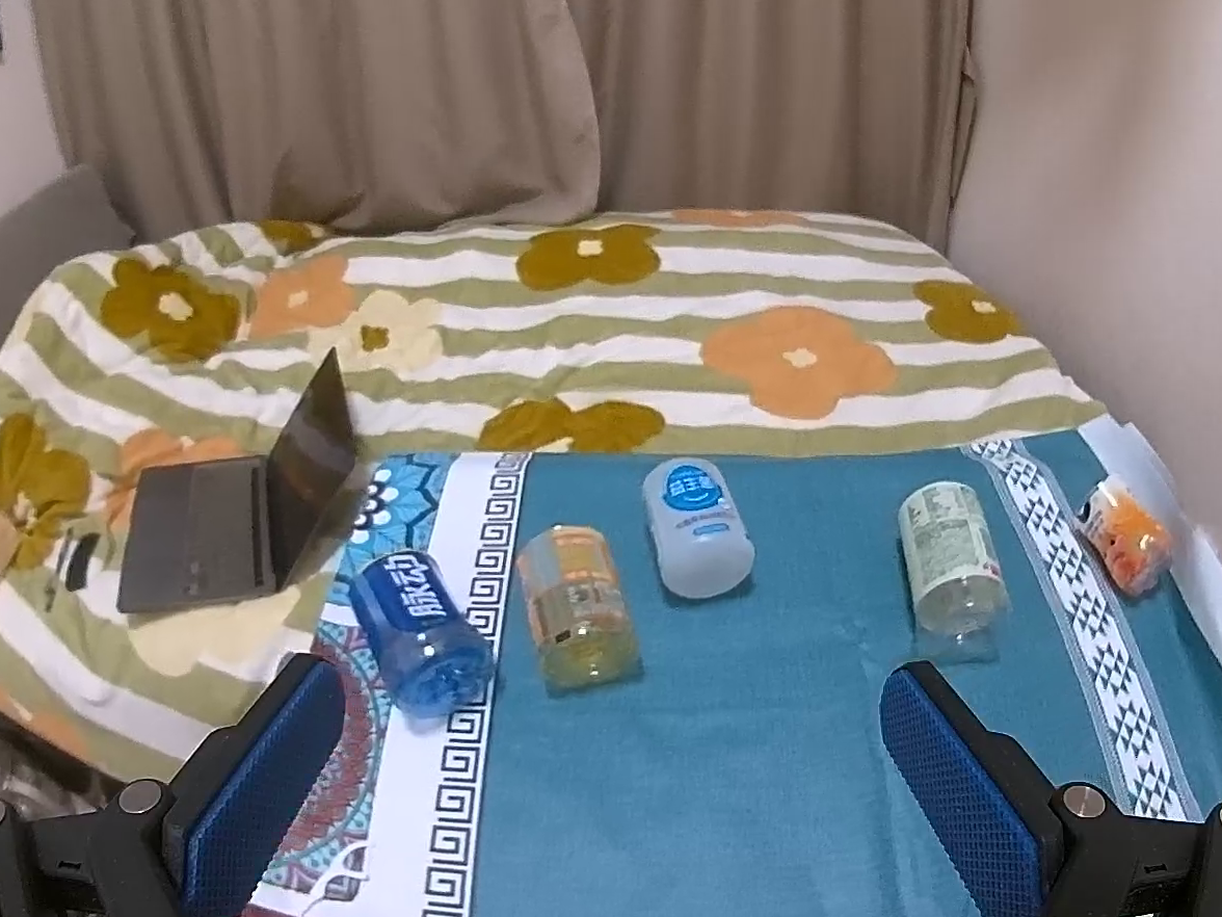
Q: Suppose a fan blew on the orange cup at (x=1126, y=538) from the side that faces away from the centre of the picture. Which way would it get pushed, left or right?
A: Left.
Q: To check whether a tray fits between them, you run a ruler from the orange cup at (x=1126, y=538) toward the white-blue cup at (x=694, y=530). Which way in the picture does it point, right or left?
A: Left.
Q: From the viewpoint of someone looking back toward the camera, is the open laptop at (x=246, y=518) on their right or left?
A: Right.
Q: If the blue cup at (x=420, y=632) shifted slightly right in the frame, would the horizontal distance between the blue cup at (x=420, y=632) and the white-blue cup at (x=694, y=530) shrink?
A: Yes.
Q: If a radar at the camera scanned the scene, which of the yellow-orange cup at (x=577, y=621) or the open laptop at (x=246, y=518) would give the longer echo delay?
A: The open laptop.
